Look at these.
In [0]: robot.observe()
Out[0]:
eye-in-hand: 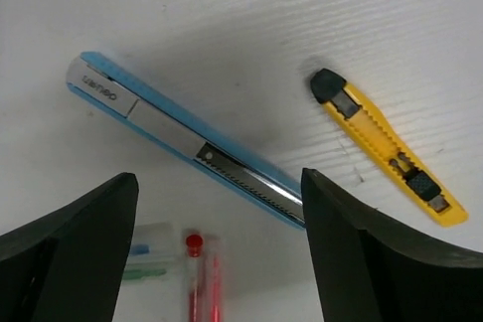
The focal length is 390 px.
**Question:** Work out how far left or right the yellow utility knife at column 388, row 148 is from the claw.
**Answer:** Right by 72 millimetres

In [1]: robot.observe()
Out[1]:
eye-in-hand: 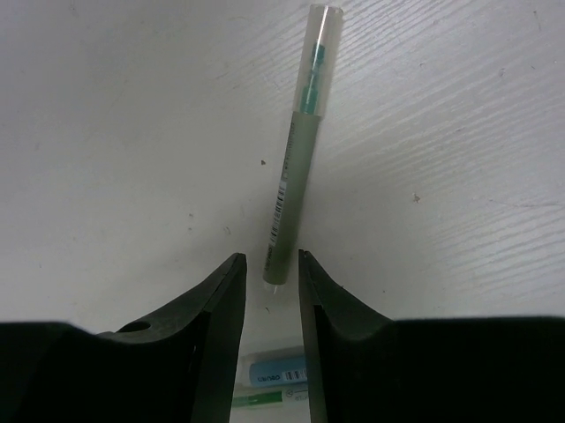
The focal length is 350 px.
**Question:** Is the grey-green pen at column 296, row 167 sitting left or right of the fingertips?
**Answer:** Right

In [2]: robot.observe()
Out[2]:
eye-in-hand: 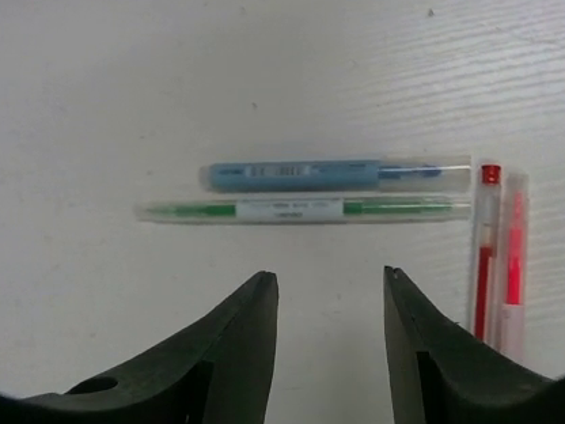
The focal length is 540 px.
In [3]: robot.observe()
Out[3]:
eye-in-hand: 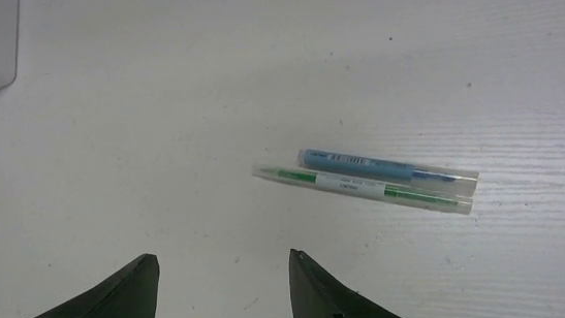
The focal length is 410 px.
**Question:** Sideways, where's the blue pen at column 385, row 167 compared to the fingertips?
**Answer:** Right by 105 millimetres

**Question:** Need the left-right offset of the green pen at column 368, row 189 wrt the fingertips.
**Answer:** Right by 95 millimetres

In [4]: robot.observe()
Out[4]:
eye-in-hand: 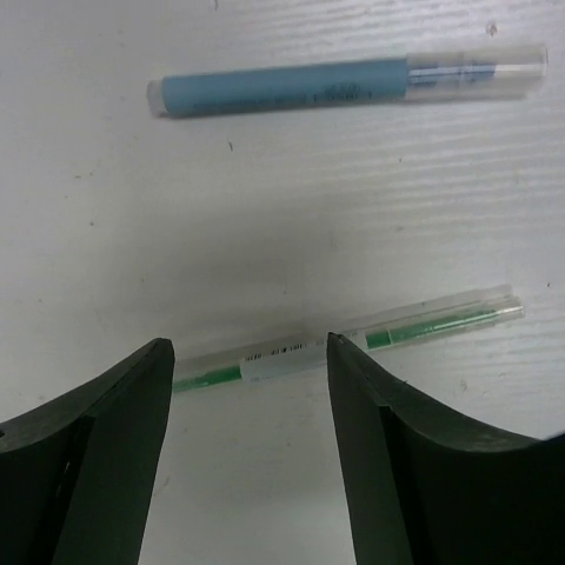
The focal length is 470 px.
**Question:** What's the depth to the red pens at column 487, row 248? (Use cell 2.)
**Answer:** 221 millimetres

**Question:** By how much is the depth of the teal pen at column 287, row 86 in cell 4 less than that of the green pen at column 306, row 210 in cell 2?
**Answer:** 84 millimetres

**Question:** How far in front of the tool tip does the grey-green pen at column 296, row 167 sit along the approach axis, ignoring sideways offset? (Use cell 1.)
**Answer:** 26 millimetres

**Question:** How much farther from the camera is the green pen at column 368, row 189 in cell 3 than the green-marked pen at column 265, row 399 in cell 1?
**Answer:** 96 millimetres

